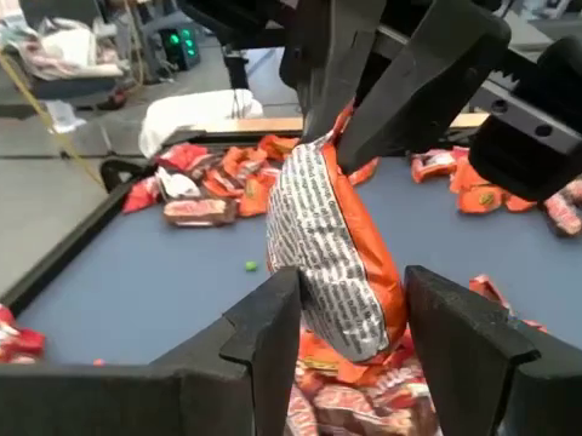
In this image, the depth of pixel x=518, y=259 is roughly 38 centimetres.
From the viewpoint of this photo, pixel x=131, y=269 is 45 centimetres away.
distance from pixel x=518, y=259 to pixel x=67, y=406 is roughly 43 centimetres
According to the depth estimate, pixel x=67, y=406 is 4 centimetres from the camera.
